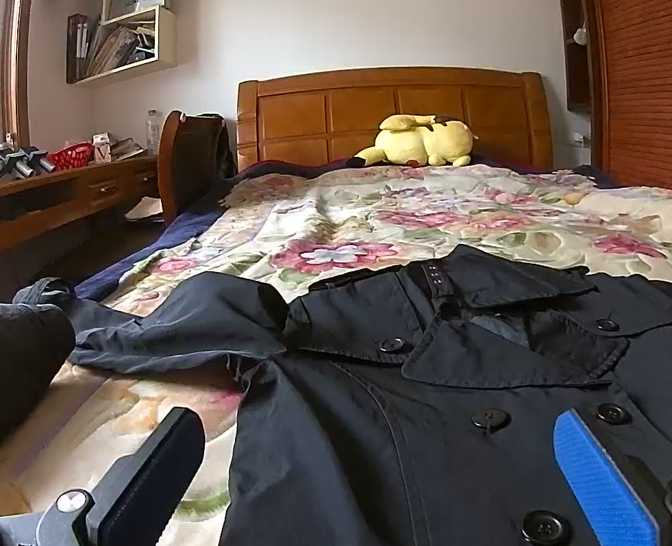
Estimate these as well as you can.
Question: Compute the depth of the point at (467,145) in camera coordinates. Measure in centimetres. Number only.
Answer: 150

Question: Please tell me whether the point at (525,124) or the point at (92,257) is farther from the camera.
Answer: point at (525,124)

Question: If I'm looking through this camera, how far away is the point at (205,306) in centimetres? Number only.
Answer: 35

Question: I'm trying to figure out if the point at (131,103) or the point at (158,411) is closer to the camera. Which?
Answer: point at (158,411)

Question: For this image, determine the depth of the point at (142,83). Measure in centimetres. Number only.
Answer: 181

